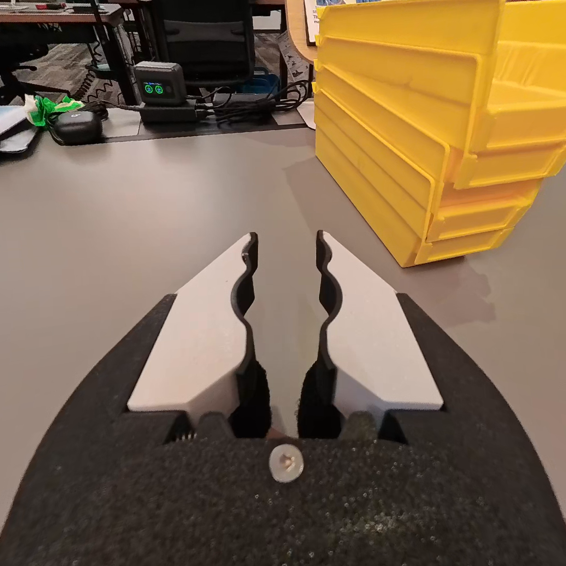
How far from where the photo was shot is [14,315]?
0.811ft

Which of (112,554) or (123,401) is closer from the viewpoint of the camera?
(112,554)

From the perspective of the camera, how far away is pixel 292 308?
0.831 ft

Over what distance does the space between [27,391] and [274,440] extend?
235 mm

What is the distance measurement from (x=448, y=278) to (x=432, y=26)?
20.5 cm

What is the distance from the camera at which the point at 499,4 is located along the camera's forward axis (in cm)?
13.4

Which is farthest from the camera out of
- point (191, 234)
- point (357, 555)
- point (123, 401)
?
point (191, 234)

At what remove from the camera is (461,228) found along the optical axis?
0.784ft

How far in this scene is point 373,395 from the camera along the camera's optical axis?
6.6 centimetres

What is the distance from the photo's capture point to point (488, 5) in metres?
0.139

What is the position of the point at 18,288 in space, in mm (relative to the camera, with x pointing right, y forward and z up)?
(-239, 267, -4)

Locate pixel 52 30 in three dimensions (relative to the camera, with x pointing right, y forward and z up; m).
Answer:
(-1.346, 1.619, 1.484)

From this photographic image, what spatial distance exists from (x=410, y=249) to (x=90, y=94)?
3492mm

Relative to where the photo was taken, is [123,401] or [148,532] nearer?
[148,532]

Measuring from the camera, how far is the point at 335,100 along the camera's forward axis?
0.326 metres

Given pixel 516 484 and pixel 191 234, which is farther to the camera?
pixel 191 234

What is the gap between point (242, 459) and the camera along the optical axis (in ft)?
0.172

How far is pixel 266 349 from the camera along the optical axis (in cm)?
22.8

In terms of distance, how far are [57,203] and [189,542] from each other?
0.431 metres

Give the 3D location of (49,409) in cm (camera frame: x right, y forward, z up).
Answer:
(-15.4, 19.9, -8.3)

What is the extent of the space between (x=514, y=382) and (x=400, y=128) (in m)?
0.216

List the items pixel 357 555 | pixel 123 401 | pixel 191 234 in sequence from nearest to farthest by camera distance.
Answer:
pixel 357 555 < pixel 123 401 < pixel 191 234

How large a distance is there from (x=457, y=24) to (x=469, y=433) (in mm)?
221
